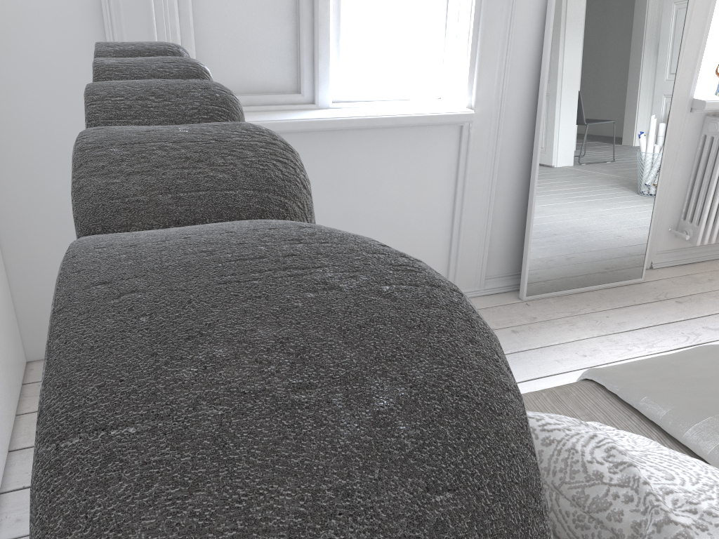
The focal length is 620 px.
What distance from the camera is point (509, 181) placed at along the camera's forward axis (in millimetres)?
2608

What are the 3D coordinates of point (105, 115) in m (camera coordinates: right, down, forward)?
(-0.16, -0.09, 0.38)

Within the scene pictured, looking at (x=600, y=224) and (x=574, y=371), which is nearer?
(x=574, y=371)

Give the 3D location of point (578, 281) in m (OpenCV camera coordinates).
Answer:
(0.99, 0.07, 2.80)

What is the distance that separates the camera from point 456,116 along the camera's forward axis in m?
2.30

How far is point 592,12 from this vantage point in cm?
238

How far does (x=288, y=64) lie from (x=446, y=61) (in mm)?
607

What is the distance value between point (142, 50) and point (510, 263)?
230 centimetres

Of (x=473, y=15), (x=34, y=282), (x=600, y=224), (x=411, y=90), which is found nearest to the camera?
(x=34, y=282)

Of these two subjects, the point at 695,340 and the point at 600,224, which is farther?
the point at 600,224

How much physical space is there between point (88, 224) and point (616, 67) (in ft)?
8.71

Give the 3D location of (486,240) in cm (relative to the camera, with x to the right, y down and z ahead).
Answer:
(54, -12, 266)

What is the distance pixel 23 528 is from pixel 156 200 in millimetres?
1637

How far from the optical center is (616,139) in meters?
2.61

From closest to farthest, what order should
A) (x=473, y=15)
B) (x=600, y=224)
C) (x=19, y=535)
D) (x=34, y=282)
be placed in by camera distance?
(x=19, y=535) < (x=34, y=282) < (x=473, y=15) < (x=600, y=224)

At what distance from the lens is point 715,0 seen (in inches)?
102

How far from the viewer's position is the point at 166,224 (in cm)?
23

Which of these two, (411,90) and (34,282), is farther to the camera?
(411,90)

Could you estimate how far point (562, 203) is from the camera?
2.62 metres

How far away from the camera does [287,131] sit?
2.11 m

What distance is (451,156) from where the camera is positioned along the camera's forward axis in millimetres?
2466

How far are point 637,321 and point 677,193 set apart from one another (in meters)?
0.80

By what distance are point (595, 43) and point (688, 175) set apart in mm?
941
